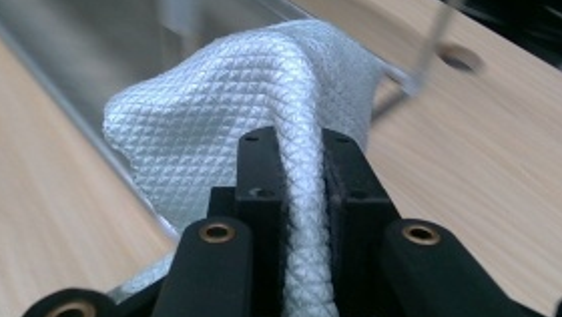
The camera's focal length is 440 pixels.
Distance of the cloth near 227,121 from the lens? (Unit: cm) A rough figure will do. 13 cm
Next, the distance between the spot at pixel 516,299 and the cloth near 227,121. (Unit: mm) 252 mm
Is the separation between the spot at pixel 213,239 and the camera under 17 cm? Yes
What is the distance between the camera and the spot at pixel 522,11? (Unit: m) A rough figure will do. 1.56 m
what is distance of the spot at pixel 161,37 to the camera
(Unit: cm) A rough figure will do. 40 cm
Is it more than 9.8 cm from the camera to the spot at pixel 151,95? Yes
